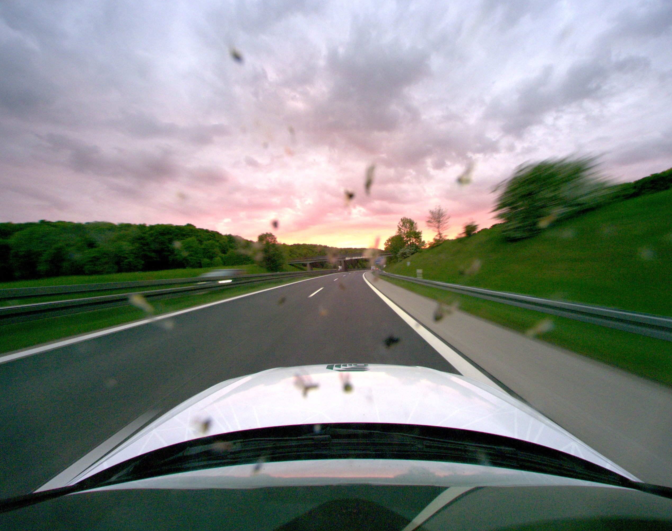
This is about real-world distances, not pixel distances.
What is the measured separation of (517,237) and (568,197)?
3.96 metres

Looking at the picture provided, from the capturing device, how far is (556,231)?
15.1 meters

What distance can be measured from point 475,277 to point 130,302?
1654cm

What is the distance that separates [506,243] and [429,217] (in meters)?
31.2

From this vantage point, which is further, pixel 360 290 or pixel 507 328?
pixel 360 290

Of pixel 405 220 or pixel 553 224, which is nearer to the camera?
pixel 553 224

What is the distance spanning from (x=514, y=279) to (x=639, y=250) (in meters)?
4.26

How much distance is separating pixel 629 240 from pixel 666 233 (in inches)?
34.9

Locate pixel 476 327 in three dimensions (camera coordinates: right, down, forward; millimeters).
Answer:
(3443, 1495, 6164)

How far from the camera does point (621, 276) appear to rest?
790 cm

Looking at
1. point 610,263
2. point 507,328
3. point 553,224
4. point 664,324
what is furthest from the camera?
point 553,224

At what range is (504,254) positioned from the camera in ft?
55.7

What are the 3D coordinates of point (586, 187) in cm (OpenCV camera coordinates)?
(1611, -492, 1601)

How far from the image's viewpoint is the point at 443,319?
7.32 metres

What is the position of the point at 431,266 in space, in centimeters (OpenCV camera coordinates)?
(1081, 7, 2880)

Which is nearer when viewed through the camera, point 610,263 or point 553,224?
point 610,263

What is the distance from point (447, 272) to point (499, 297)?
14.6 metres

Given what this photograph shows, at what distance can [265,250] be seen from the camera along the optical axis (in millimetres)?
75402

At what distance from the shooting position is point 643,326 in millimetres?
3610

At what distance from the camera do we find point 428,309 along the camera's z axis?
894cm

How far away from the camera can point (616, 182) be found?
16337 millimetres

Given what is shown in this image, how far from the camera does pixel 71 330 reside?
6.39m

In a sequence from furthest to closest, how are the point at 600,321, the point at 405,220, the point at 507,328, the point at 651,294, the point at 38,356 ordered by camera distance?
the point at 405,220, the point at 651,294, the point at 507,328, the point at 38,356, the point at 600,321
